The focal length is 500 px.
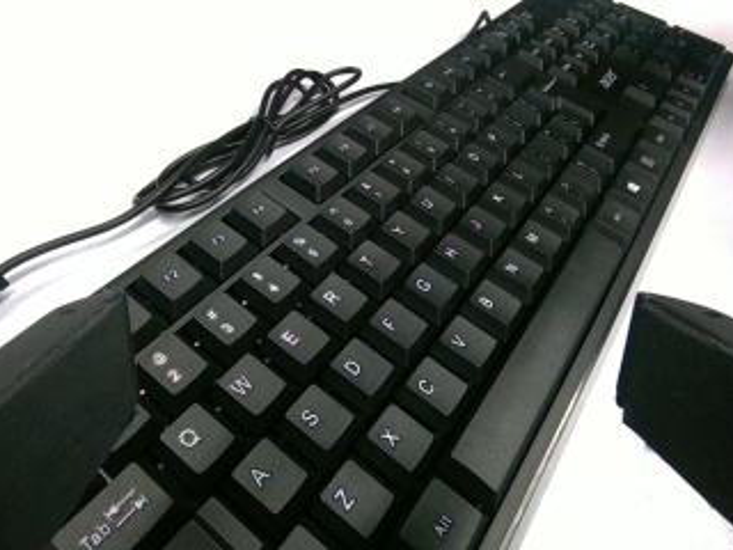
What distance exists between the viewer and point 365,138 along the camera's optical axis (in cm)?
20.3

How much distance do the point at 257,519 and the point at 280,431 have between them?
0.021 meters

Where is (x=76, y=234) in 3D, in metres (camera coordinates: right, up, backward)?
(-0.098, 0.014, -0.161)

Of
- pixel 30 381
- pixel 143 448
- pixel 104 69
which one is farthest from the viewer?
pixel 104 69

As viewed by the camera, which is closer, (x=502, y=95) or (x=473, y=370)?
(x=473, y=370)

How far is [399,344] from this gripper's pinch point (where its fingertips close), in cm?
3.5

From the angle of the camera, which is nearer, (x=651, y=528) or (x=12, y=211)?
(x=651, y=528)

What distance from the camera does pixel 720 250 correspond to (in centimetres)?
22.8

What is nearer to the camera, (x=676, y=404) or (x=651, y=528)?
(x=676, y=404)

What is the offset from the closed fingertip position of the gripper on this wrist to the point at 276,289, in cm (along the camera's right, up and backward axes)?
(-2.9, 0.3, -3.4)

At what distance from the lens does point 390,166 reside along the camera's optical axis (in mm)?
194

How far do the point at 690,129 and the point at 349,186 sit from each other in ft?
0.629

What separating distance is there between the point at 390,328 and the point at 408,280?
2.0 cm

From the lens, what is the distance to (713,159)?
0.903 ft

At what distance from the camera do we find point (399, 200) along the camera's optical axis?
18.6 cm

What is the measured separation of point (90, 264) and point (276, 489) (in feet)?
0.349

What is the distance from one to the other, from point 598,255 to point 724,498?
129mm

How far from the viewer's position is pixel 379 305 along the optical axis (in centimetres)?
15.8

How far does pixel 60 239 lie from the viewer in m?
0.159

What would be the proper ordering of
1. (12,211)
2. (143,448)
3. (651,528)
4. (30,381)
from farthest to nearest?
(12,211) → (651,528) → (143,448) → (30,381)

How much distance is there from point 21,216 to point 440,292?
0.504ft

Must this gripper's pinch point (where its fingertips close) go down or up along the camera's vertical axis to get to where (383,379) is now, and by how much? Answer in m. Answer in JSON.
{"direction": "down", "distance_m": 0.021}

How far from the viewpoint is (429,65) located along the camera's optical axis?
0.253m

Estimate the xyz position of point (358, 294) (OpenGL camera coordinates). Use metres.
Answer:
(-0.003, -0.006, -0.153)

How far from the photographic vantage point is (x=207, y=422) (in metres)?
0.121

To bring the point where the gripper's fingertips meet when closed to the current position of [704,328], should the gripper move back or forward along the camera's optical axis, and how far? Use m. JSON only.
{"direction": "back", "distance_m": 0.043}

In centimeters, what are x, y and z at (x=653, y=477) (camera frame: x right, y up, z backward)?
(8.6, -6.1, -15.5)
